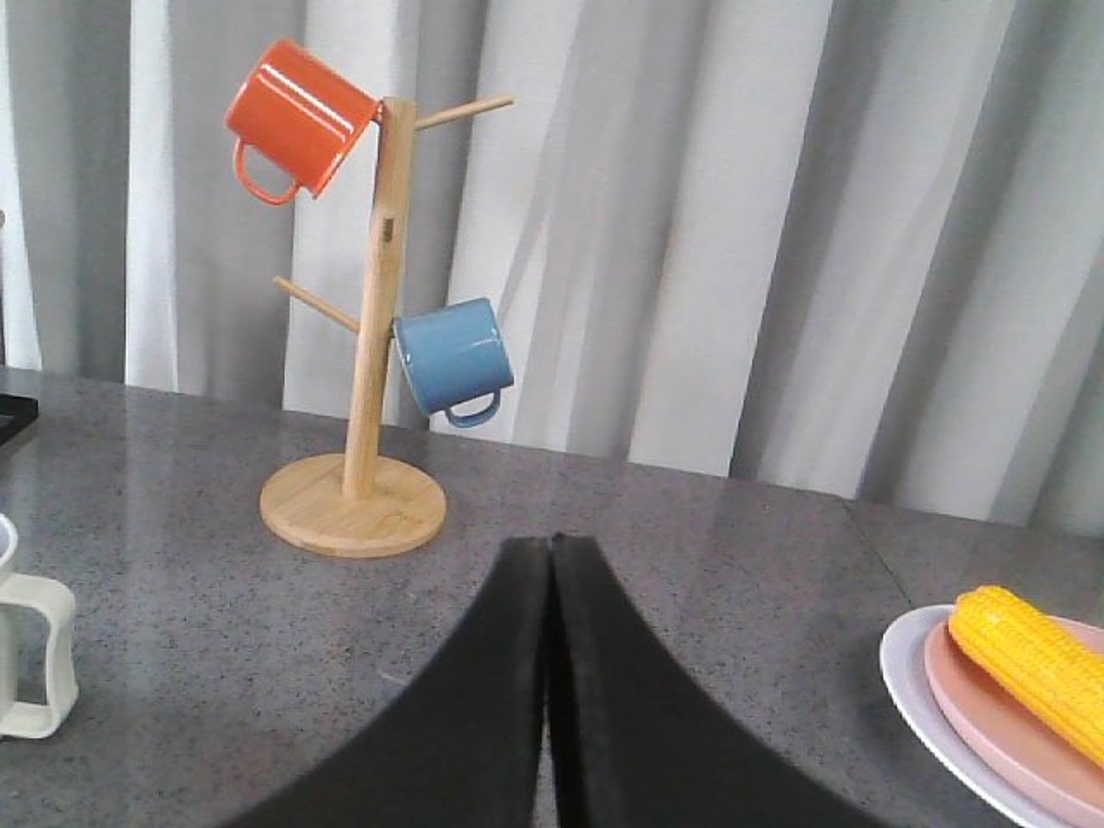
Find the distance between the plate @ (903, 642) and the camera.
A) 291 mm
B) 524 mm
B
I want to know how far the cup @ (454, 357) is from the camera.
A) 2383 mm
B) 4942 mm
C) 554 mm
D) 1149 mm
C
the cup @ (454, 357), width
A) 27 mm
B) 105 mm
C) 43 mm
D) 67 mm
D
